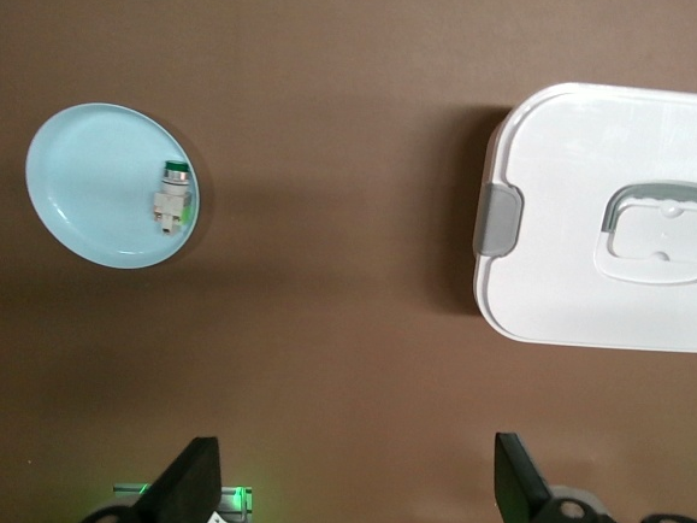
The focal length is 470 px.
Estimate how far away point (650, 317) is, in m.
0.453
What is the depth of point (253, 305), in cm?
58.9
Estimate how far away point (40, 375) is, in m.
0.604
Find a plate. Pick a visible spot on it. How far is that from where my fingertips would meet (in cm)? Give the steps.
Where the fingertips would meet: at (359, 445), depth ≈ 16.4 cm
Plate: at (98, 158), depth ≈ 51.9 cm
Ahead = object depth − fingertip depth = 51.9 − 16.4 = 35.5 cm
Right of the fingertips ≈ -31.6 cm
Down from the fingertips ≈ -18.7 cm
Distance = √(ahead² + right² + down²) = √(35.5² + (-31.6)² + (-18.7)²) = 51.1 cm
